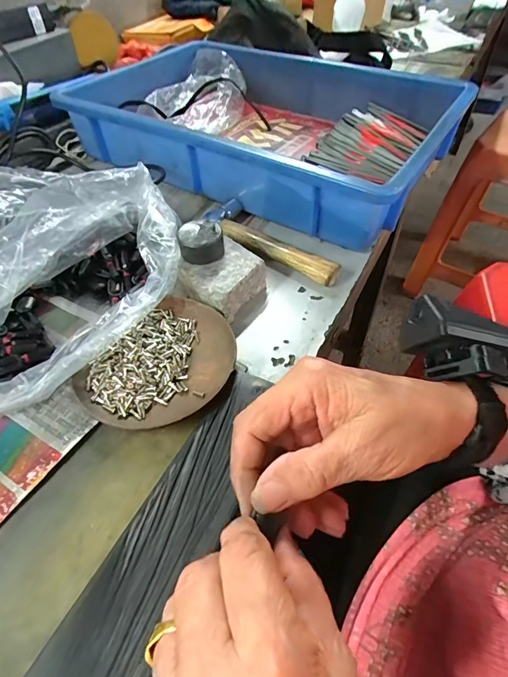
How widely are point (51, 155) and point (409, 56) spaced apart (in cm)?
72.9

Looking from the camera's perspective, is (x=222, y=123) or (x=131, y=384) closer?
(x=131, y=384)

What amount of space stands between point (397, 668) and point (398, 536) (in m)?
0.11

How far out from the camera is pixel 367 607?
278mm

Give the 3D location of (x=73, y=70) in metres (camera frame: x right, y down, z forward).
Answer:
(-0.279, -0.413, 0.592)

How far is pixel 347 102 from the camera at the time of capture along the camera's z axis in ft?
1.78

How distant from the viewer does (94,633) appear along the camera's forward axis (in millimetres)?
188

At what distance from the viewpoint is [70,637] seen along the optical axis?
0.609ft

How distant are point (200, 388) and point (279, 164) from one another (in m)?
0.21

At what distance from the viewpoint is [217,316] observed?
30.6 cm

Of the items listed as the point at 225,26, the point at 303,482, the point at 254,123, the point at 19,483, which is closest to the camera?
the point at 303,482

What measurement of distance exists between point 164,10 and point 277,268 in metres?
0.77

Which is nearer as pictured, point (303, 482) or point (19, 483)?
point (303, 482)

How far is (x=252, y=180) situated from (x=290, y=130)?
0.762 feet

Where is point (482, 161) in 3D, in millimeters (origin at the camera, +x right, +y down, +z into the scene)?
(561, -435, 947)

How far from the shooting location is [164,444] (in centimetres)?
25.5

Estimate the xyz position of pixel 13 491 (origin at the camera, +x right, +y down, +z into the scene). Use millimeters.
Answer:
(-145, 92, 237)

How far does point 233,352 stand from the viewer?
28.1cm

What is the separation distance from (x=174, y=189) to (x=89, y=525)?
36.8cm

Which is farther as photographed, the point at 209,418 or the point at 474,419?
the point at 209,418

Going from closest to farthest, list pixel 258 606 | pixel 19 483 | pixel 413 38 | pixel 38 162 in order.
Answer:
pixel 258 606, pixel 19 483, pixel 38 162, pixel 413 38

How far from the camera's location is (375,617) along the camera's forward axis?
25.8cm

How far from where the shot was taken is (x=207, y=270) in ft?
1.06
